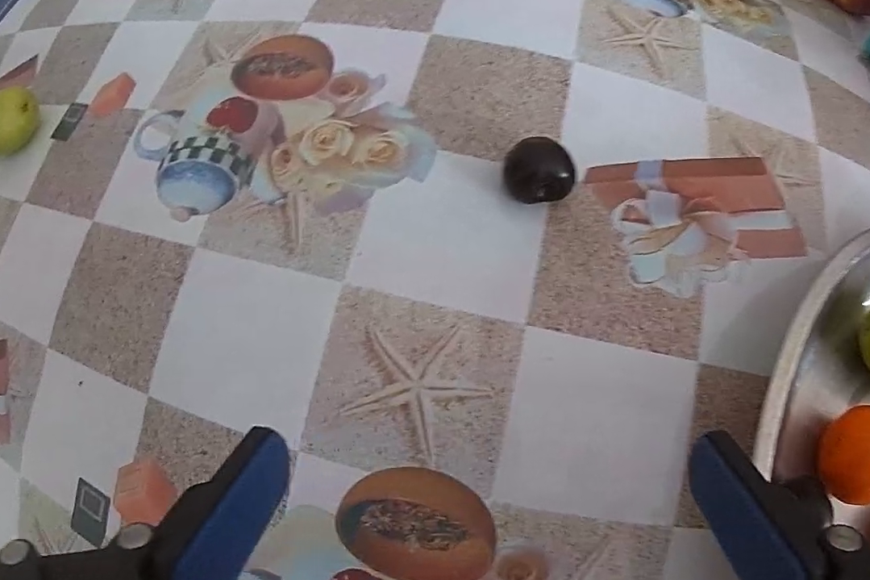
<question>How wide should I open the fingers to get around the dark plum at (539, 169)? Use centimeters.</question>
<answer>2.7 cm</answer>
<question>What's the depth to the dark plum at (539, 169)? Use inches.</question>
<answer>6.7 in</answer>
